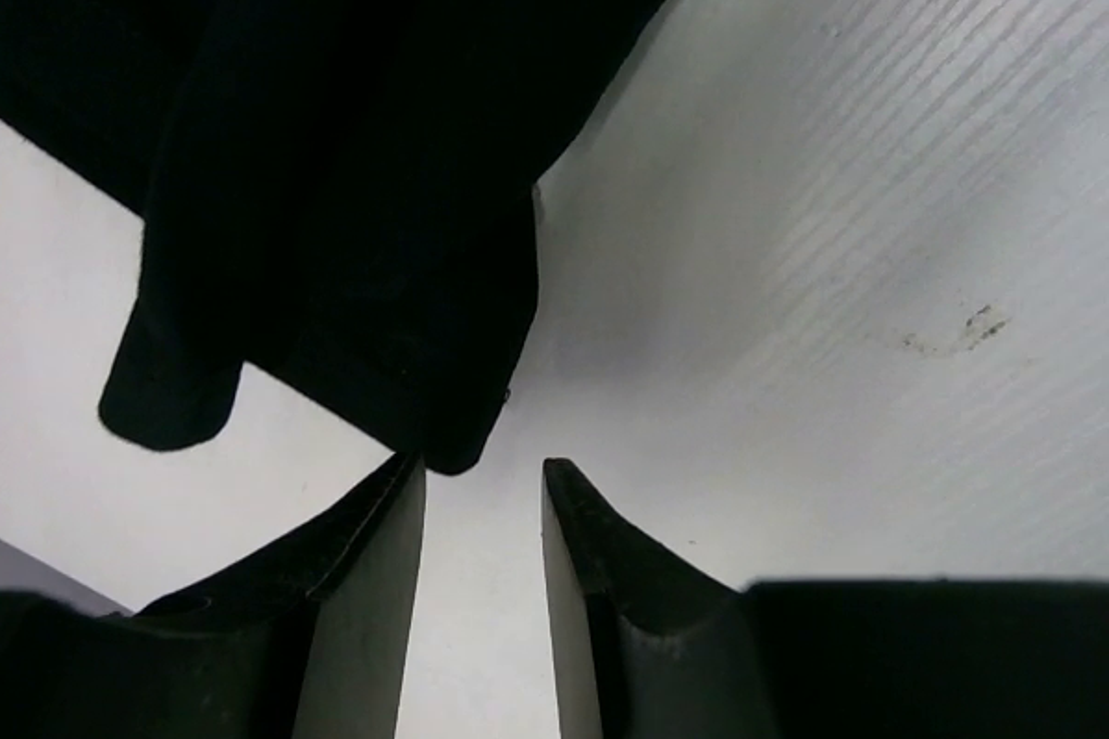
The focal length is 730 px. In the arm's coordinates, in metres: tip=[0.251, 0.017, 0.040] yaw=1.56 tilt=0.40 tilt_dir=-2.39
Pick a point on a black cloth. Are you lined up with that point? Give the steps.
Black cloth: pixel (328, 117)
Spot straight below the gripper: (520, 397)
Error right in the picture ~ -0.029 m
Error up in the picture ~ 0.067 m
Picture right, in the arm's axes = (cos(yaw), sin(yaw)) = (cos(1.56), sin(1.56)) = (0.011, 1.000)
Picture up, in the arm's axes = (-sin(yaw), cos(yaw)) = (-1.000, 0.011)
Move = error right * picture right + error up * picture up = -0.029 * (0.011, 1.000) + 0.067 * (-1.000, 0.011) = (-0.067, -0.028) m
New position = tip + move = (0.251, 0.017) + (-0.067, -0.028) = (0.184, -0.011) m
Distance to move = sqrt((-0.067)**2 + (-0.028)**2) = 0.073 m
Lined up (within 0.02 m)? 0.073 >= 0.02, so no
